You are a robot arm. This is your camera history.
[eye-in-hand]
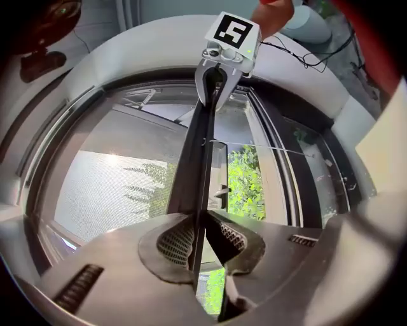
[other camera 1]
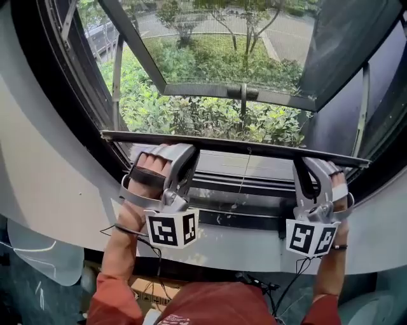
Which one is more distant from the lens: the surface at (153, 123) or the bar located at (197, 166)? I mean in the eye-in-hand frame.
The surface at (153, 123)
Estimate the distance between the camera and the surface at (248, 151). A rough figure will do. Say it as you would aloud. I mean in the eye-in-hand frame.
Fifty-five centimetres
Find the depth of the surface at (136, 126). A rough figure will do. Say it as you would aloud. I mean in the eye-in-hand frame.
Forty-four centimetres
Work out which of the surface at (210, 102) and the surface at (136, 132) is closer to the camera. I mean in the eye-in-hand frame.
The surface at (210, 102)
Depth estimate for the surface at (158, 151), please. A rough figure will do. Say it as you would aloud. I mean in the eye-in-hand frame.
Forty-five centimetres
